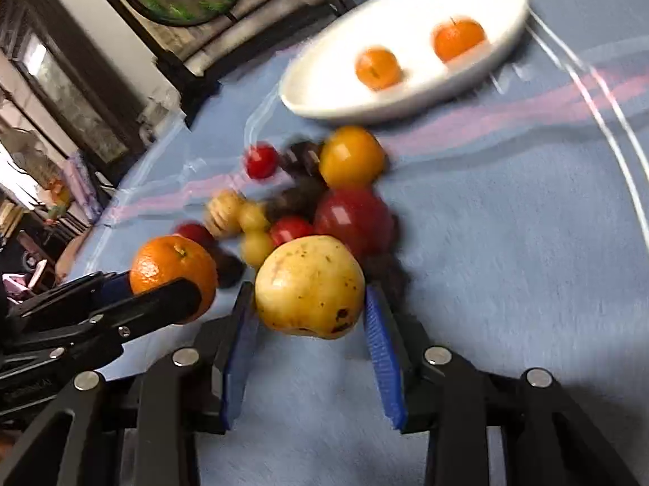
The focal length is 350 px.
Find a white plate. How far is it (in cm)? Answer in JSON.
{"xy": [319, 86], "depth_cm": 35.0}
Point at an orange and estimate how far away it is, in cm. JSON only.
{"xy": [456, 36], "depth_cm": 21.5}
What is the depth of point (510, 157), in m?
0.16
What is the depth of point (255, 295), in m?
0.12
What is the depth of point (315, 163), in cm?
24.0
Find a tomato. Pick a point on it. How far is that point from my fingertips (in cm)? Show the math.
Where the fingertips would meet: pixel (316, 299), depth ≈ 12.9 cm
Tomato: pixel (353, 216), depth ≈ 16.4 cm
Ahead = object depth - fingertip depth = 16.4 - 12.9 = 3.5 cm
Right of the fingertips ≈ 1.8 cm
Down from the fingertips ≈ -3.1 cm
Distance = sqrt(ahead^2 + right^2 + down^2) = sqrt(3.5^2 + 1.8^2 + (-3.1)^2) = 5.0 cm
